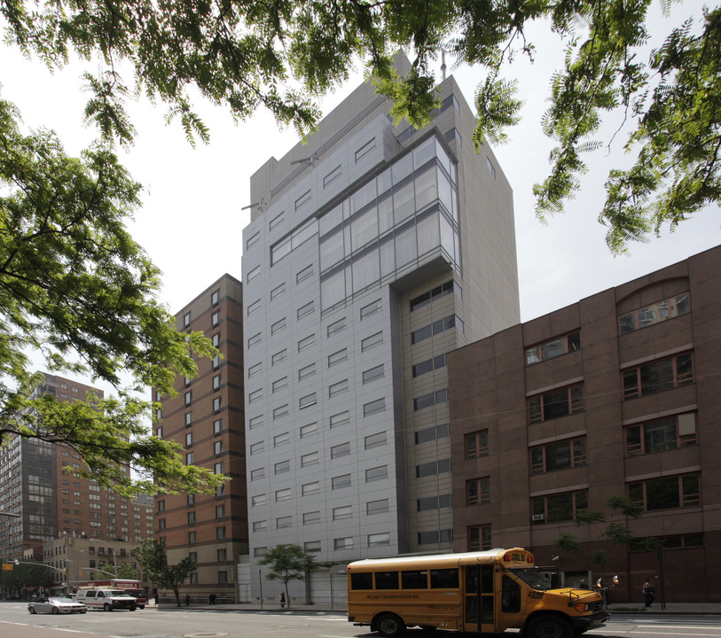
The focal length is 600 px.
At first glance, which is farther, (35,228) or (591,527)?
(591,527)

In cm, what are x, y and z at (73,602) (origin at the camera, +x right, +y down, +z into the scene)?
(-2293, 2261, 4750)

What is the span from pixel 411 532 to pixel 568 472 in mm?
16336

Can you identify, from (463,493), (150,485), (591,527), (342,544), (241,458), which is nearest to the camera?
(150,485)

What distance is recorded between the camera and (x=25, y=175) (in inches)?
343

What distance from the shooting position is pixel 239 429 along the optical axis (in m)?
69.8

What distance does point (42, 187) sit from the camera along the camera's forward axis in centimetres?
881

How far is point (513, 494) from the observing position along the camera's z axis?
3931cm

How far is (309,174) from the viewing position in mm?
64688

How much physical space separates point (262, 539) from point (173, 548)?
20.9m

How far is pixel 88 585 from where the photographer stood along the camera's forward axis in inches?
2242

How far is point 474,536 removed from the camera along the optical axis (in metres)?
41.6

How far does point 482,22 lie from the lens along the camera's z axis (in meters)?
5.68

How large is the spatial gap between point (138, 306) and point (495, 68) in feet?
21.6

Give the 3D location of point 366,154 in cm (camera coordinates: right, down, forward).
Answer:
(60, -1594, 5766)

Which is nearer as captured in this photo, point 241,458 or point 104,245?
point 104,245

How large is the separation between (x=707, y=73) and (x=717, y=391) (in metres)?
30.7

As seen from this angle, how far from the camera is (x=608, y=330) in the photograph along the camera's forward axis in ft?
120

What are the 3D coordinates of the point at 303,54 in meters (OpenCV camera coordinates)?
(-0.59, -2.75, 6.18)

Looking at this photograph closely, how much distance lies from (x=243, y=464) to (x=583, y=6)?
67.5m

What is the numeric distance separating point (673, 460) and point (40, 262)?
1307 inches

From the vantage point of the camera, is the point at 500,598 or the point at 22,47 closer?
the point at 22,47

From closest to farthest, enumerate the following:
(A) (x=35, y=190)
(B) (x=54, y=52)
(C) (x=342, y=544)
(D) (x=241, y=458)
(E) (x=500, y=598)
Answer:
(B) (x=54, y=52)
(A) (x=35, y=190)
(E) (x=500, y=598)
(C) (x=342, y=544)
(D) (x=241, y=458)
